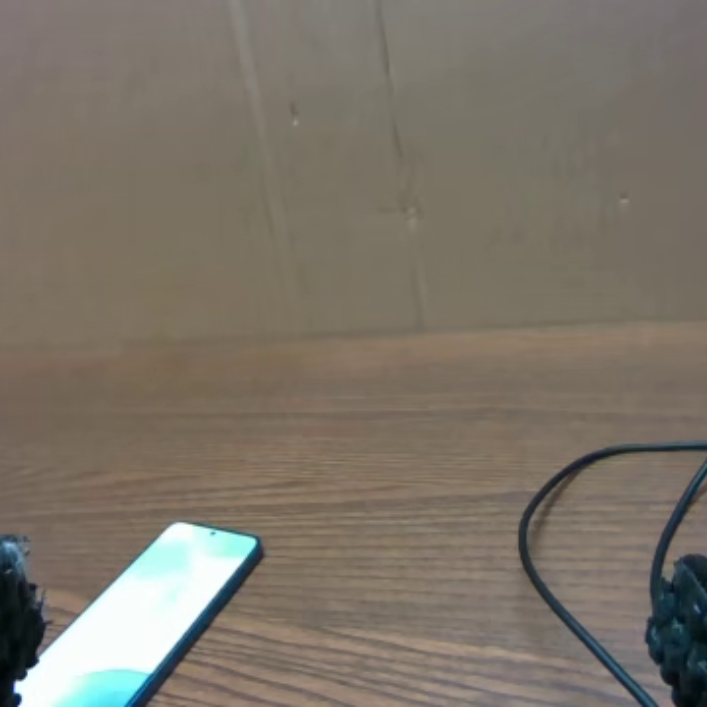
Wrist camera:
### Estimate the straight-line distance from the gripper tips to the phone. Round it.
roughly 29 centimeters

